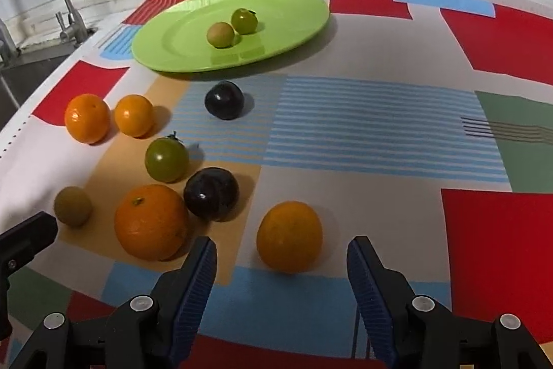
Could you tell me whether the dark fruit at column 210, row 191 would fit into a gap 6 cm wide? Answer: Yes.
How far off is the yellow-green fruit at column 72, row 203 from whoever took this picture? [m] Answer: 0.162 m.
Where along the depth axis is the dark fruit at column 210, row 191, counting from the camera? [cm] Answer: 15.4 cm.
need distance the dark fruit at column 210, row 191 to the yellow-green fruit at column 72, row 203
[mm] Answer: 95 mm.
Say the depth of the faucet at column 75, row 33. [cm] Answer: 39.9 cm.
